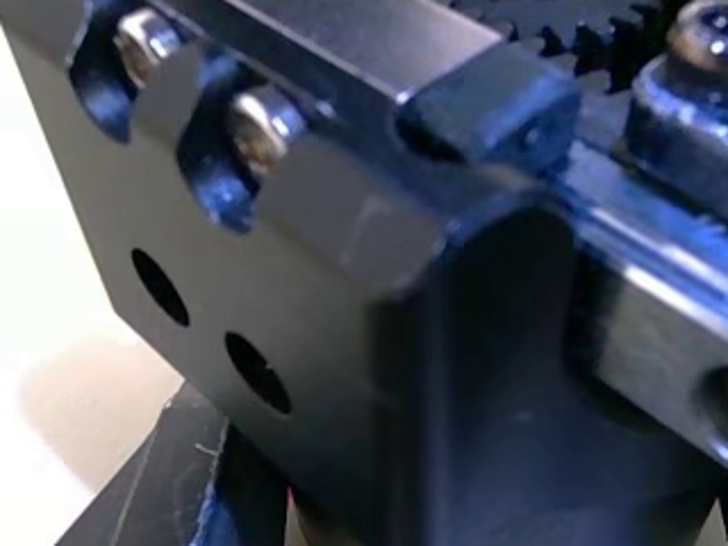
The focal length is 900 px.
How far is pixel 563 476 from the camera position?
0.060 m

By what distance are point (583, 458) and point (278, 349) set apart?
0.022 metres

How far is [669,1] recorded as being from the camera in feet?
0.202

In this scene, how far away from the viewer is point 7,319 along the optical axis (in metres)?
0.118

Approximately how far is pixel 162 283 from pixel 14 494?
0.050 m

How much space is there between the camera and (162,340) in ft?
0.225

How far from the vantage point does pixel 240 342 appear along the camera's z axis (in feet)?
0.199

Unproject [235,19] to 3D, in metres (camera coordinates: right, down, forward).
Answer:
(-0.008, -0.015, 0.055)

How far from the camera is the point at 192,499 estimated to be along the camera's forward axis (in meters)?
0.065

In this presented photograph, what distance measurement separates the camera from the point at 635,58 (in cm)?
5.9

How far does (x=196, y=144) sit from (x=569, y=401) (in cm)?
2.8

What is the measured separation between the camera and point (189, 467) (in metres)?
0.068

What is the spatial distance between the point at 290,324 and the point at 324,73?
0.015 metres

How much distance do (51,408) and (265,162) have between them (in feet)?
0.219

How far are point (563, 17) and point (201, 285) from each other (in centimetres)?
2.9

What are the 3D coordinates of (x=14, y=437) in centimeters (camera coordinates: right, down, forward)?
(-4.0, 1.9, 10.5)

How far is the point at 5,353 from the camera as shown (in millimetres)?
114

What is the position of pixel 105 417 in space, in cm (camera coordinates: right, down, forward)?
(-3.0, 1.7, 10.7)
